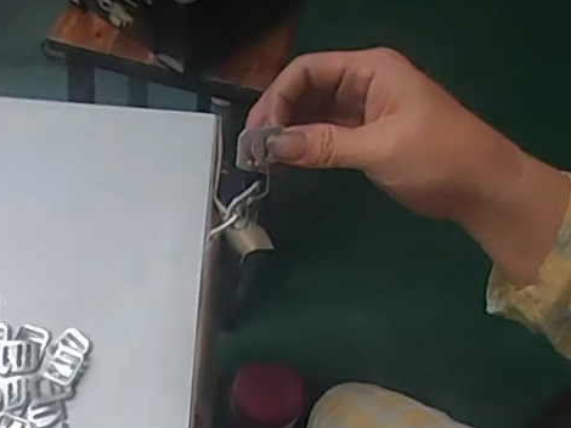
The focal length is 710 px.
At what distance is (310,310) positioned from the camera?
136.5 centimetres

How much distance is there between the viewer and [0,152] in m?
0.568

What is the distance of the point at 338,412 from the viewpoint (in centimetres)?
71.4

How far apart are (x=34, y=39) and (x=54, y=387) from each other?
4.611 ft

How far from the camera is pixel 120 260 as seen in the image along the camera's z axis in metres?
0.535

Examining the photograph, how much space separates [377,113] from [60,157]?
0.333m

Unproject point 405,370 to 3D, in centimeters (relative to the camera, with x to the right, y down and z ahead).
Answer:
(23.5, 30.8, 139.9)

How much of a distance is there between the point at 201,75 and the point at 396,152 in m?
0.592

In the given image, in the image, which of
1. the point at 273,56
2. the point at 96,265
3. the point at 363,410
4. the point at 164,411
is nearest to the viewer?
the point at 164,411

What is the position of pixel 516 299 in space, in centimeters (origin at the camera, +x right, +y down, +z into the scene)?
(12.4, 4.6, 38.8)

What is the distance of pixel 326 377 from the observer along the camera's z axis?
139.4 centimetres

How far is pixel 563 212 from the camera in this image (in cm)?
34.8

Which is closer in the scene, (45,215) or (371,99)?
(371,99)

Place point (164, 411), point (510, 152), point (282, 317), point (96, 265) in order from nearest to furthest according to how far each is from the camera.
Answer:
point (510, 152), point (164, 411), point (96, 265), point (282, 317)

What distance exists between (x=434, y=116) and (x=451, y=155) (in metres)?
0.020

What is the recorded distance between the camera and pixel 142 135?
2.006 ft

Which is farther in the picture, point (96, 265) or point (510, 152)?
point (96, 265)

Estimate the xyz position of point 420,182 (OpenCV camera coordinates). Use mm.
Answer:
(63, -14, 336)

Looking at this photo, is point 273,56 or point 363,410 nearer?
point 363,410

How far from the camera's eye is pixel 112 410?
462 millimetres

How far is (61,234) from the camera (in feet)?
1.779

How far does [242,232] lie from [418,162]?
9.96 inches

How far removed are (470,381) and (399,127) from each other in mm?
1162
